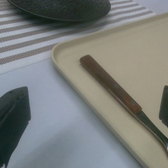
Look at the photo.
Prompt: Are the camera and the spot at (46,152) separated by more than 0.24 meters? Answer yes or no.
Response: no

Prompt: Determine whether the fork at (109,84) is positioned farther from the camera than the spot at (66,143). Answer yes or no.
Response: yes

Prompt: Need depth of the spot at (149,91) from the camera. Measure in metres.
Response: 0.203 meters

